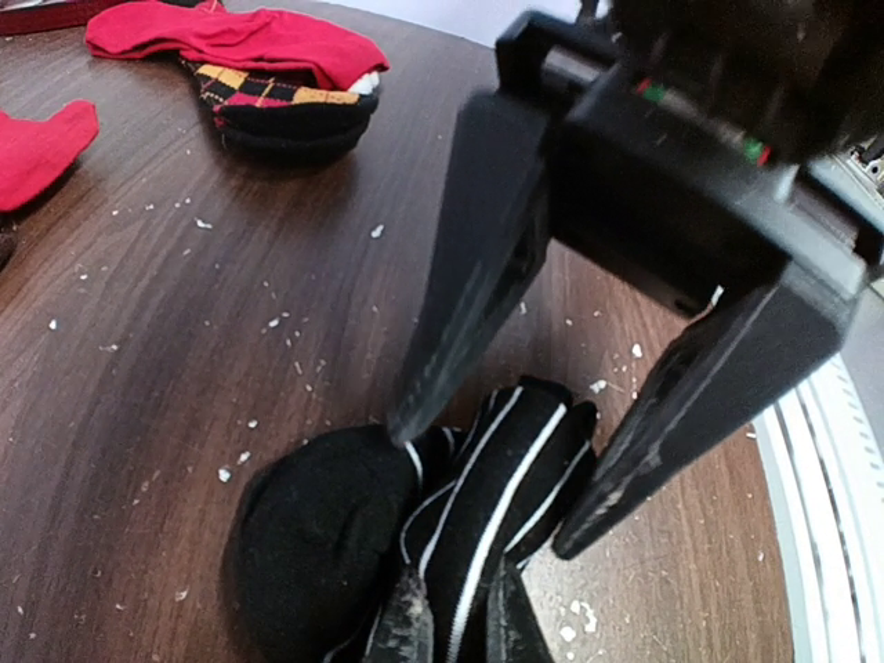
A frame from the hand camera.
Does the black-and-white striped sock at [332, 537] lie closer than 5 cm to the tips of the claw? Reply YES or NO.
YES

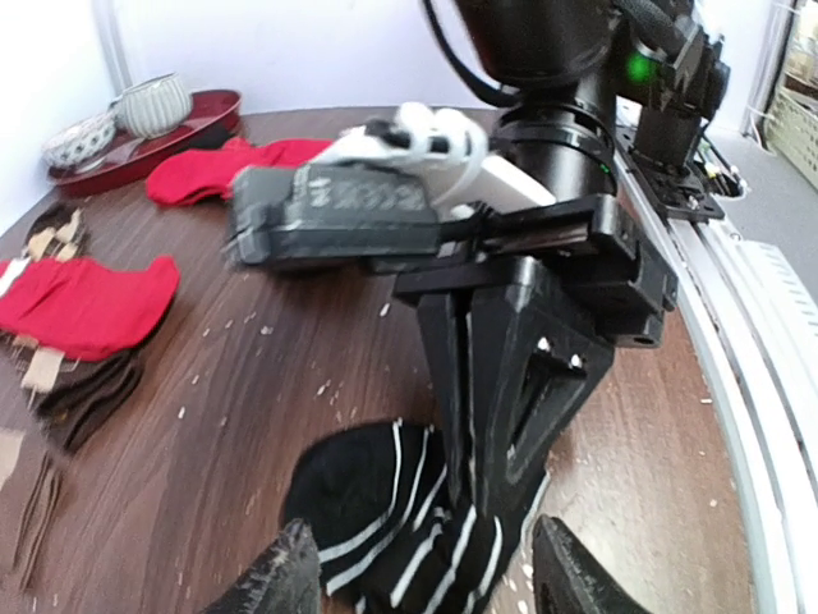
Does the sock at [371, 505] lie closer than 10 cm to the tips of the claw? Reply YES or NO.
YES

